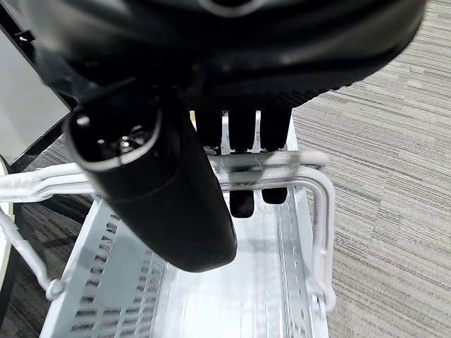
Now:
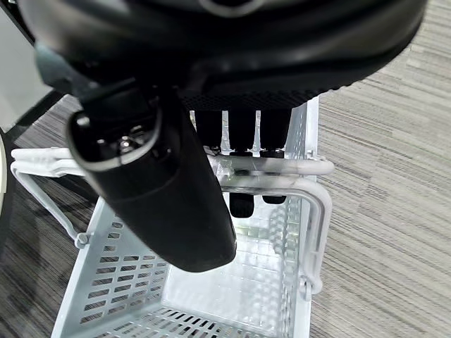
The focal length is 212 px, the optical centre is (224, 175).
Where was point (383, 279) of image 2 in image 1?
[405, 310]
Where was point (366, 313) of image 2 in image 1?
out of view
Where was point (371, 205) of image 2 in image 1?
[386, 229]
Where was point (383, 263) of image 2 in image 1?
[404, 291]
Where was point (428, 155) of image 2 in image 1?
[438, 175]
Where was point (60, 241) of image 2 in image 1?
hidden
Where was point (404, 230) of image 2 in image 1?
[422, 255]
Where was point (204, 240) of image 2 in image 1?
on the gripper
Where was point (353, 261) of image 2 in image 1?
[372, 291]
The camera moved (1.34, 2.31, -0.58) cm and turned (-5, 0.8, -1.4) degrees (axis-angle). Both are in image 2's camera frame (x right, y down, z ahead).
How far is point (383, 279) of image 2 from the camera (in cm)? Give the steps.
In image 1: (405, 310)
Lens distortion: small
Corrected for the turn = (405, 310) rotated by (5, -0.8, 1.4) degrees = (388, 288)
Shift in y = 288 - 279 = 9 px, too small to triangulate
Depth by eye ≈ 54.5 cm
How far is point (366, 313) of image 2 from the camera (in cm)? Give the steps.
In image 1: out of view, so can't triangulate
Depth by eye ≈ 51.6 cm
